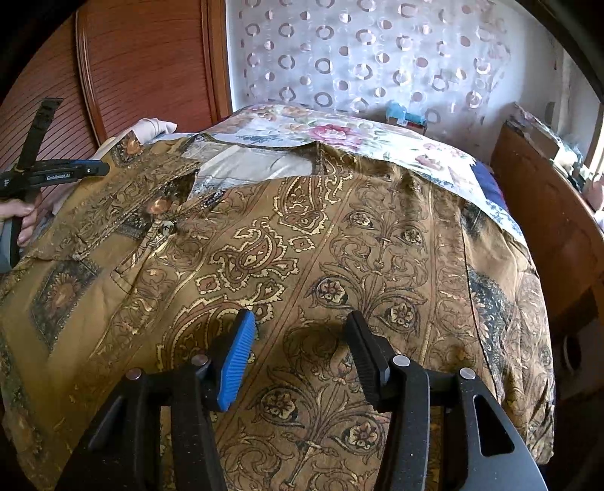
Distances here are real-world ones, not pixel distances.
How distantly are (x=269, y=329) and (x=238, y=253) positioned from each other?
0.195ft

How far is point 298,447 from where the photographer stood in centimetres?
8.5

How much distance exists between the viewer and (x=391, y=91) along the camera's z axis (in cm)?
140.6

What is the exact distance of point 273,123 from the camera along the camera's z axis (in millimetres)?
1060

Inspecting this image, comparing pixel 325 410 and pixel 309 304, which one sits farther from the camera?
pixel 309 304

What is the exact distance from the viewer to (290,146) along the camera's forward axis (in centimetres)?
27.8

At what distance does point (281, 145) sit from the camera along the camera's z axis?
281 mm

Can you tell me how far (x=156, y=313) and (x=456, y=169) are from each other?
1.19 metres

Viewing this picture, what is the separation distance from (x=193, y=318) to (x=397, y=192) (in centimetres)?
21.0

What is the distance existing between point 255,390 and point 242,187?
0.16 meters

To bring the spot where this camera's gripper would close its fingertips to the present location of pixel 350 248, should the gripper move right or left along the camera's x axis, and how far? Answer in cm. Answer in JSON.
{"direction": "right", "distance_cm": 3.5}

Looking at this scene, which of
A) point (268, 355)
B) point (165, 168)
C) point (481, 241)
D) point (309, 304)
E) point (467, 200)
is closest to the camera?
point (268, 355)

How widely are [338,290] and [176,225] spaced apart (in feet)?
0.45

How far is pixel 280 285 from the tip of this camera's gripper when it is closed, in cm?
2.9

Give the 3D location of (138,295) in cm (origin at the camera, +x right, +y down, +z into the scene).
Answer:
(-11.2, 2.5, 13.3)

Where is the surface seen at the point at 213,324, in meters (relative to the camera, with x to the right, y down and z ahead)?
(-0.050, 0.038, 0.126)

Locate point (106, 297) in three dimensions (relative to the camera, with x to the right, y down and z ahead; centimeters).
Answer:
(-14.5, 2.9, 12.9)

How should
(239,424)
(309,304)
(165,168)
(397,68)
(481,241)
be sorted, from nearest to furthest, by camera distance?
(239,424), (309,304), (481,241), (165,168), (397,68)

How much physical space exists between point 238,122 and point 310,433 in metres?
1.24

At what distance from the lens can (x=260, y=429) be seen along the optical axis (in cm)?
9.1

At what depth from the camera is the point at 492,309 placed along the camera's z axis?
0.427ft

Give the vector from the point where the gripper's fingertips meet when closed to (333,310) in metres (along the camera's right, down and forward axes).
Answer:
(0.019, -0.006, 0.006)

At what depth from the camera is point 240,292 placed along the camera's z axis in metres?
0.14

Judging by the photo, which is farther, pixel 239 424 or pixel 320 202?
pixel 320 202

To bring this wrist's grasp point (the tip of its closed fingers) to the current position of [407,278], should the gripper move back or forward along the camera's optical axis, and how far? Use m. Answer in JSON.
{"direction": "forward", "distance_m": 0.021}

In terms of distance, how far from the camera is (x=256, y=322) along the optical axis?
129 mm
